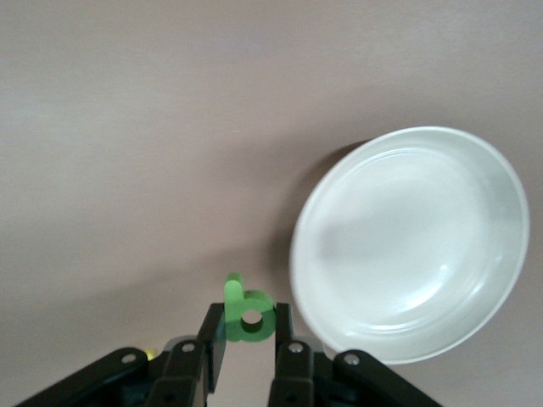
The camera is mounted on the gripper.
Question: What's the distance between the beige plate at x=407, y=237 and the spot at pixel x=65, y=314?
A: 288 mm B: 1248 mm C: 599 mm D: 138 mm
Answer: A

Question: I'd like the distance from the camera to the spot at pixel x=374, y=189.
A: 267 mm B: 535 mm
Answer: A

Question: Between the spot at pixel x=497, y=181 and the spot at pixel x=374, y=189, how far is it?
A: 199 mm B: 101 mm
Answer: B

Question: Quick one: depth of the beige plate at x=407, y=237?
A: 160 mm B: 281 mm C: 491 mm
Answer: B

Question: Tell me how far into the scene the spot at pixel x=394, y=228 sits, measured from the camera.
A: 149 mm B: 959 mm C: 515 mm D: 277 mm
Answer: D

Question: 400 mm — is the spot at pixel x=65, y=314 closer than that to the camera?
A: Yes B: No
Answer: A

